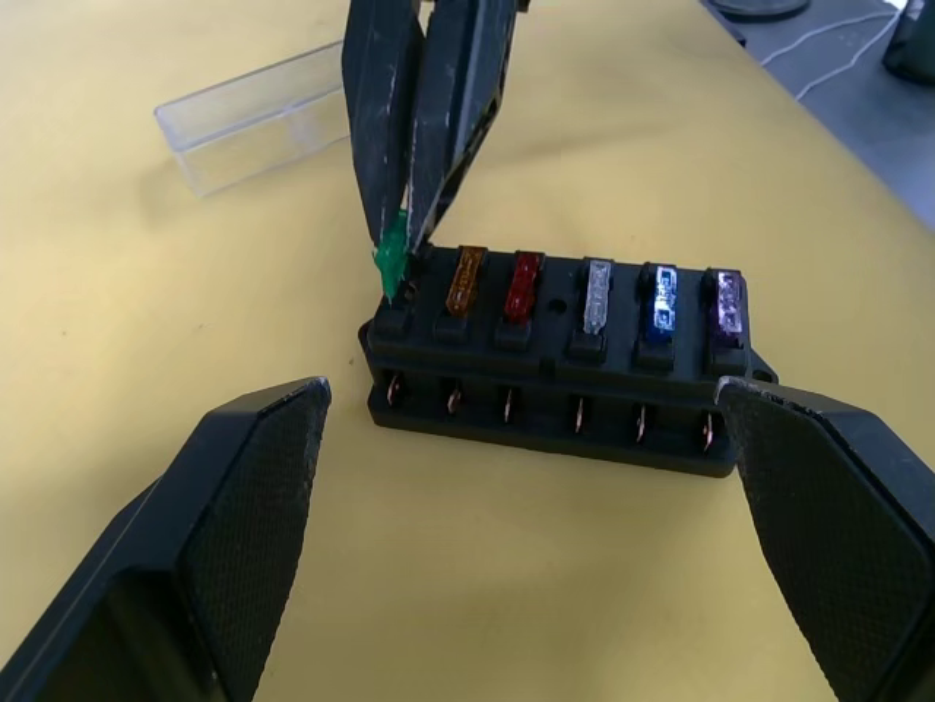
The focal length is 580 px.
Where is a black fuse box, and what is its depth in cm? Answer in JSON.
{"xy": [541, 383], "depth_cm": 13.7}
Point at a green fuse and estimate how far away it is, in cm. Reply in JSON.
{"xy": [390, 256], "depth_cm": 13.8}
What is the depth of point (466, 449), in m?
0.159
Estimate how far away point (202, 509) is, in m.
0.061
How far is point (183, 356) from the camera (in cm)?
18.3
